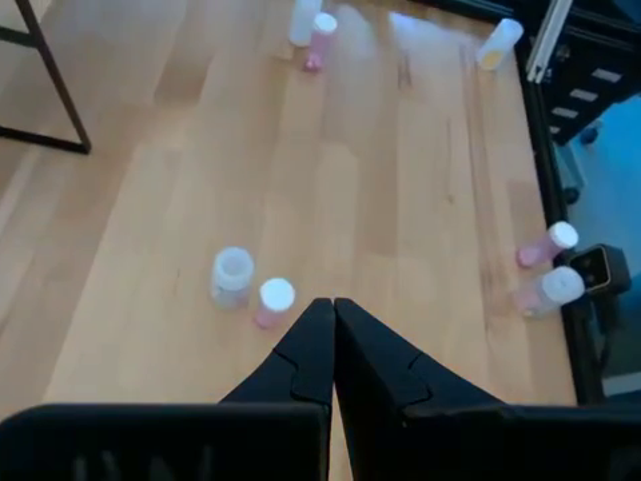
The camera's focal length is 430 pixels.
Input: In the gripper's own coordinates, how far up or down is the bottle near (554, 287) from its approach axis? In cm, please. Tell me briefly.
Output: You'd move 12.0 cm down.
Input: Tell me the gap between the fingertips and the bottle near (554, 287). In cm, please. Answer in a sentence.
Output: Measured from the fingertips, the bottle near (554, 287) is 37.5 cm away.
